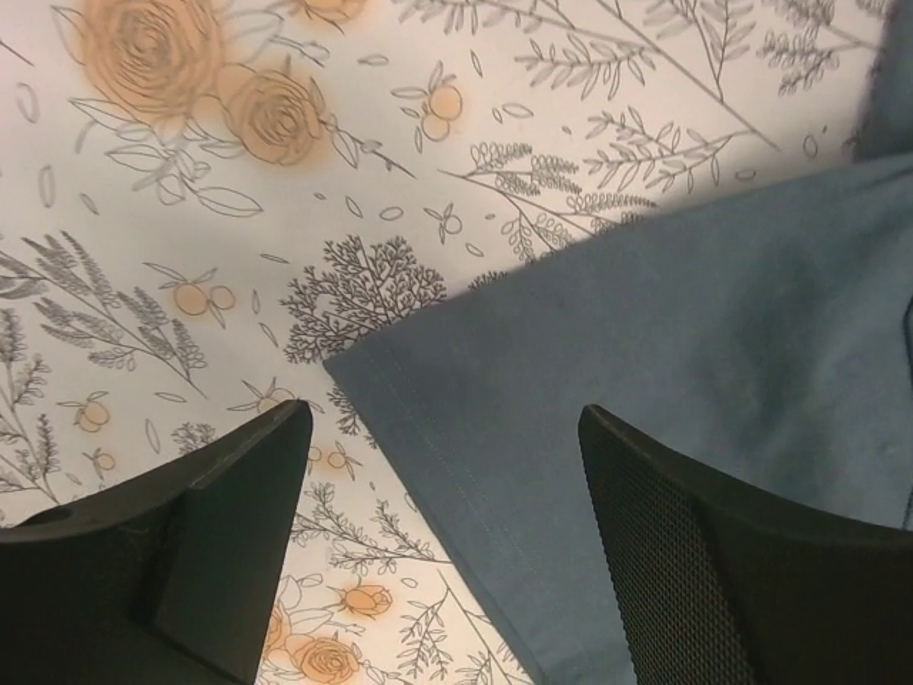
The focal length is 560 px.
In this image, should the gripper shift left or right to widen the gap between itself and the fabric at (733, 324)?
Left.
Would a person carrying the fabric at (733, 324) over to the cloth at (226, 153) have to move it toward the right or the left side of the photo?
Left.
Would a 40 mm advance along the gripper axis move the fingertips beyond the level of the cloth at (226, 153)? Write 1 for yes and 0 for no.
0
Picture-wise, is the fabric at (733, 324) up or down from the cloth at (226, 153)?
Down.
